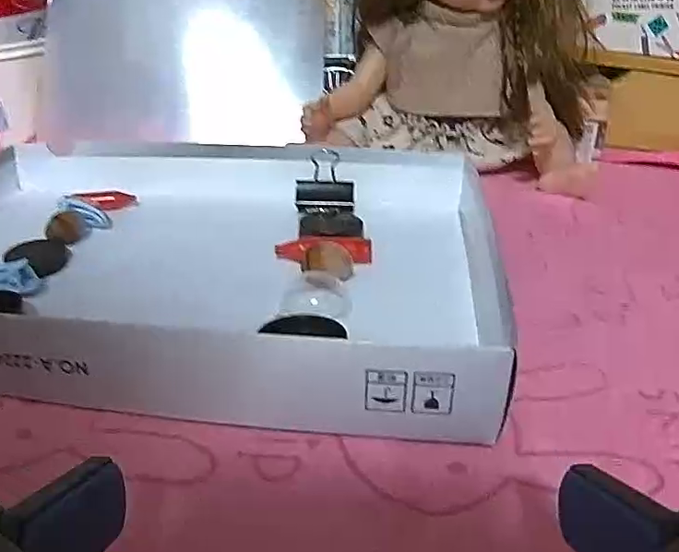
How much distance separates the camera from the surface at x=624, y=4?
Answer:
~0.521 m
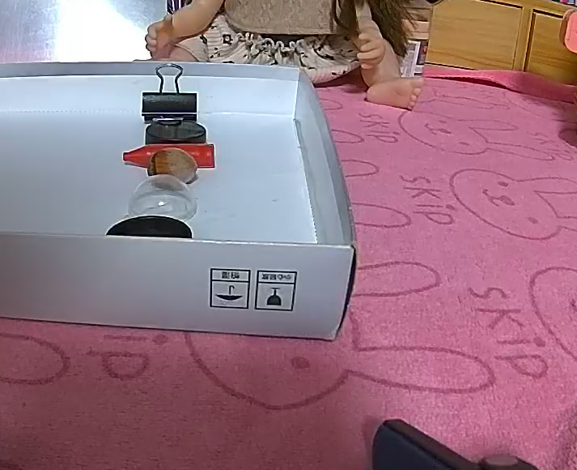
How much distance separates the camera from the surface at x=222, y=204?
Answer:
~0.275 m
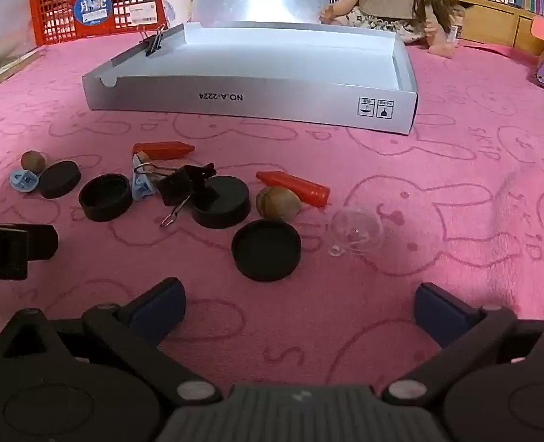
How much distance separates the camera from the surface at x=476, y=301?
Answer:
~0.152 m
